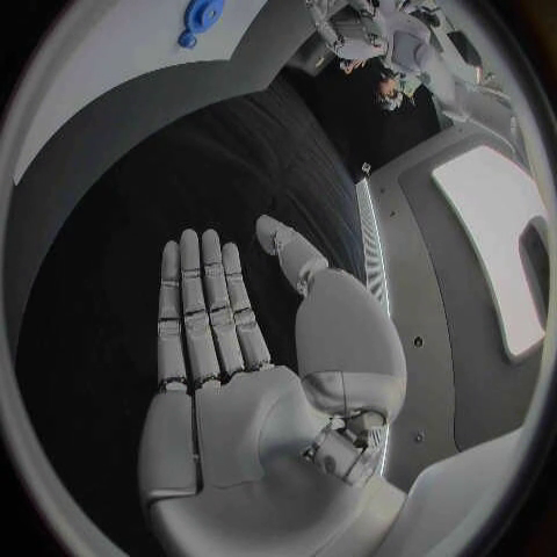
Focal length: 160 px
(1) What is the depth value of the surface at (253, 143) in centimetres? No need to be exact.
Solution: Roughly 87 cm.
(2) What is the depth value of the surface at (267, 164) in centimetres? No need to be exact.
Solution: Roughly 93 cm.
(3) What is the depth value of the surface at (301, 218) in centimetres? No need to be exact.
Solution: Roughly 109 cm.
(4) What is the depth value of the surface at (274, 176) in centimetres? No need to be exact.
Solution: Roughly 96 cm.
